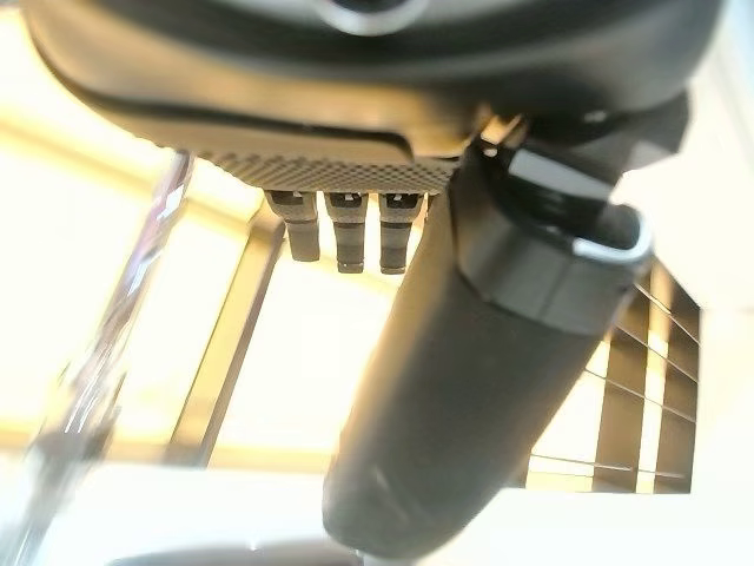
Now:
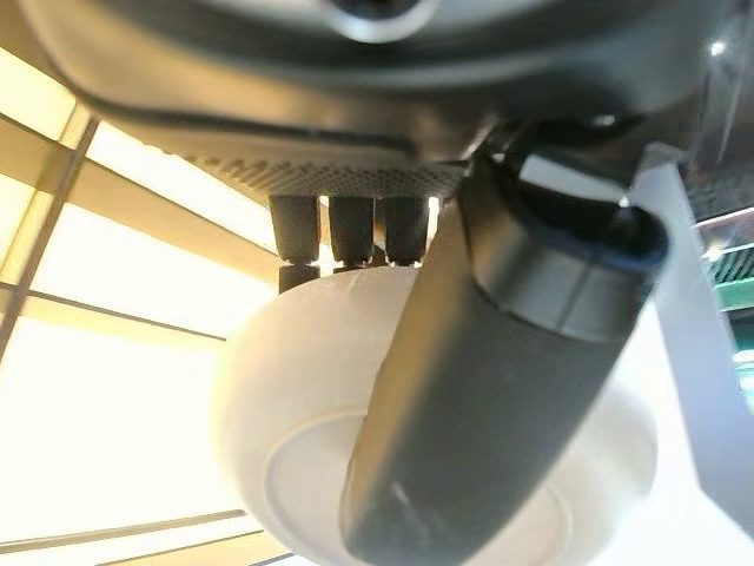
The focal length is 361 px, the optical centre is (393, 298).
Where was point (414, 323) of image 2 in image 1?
moved
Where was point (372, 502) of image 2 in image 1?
moved
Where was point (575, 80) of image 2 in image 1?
on the gripper
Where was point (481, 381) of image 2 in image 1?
moved
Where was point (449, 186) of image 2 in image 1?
on the gripper
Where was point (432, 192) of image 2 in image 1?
on the gripper
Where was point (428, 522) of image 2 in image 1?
moved
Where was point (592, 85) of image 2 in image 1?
on the gripper
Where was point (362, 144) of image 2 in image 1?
on the gripper
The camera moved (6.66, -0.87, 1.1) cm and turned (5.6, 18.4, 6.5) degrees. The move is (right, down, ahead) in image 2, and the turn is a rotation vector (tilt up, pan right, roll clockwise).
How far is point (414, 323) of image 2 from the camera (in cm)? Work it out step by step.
Match in image 1: it moved, so can't triangulate
Estimated depth ~ 7.1 cm
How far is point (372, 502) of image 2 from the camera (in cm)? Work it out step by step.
Match in image 1: it moved, so can't triangulate
Estimated depth ~ 8.2 cm
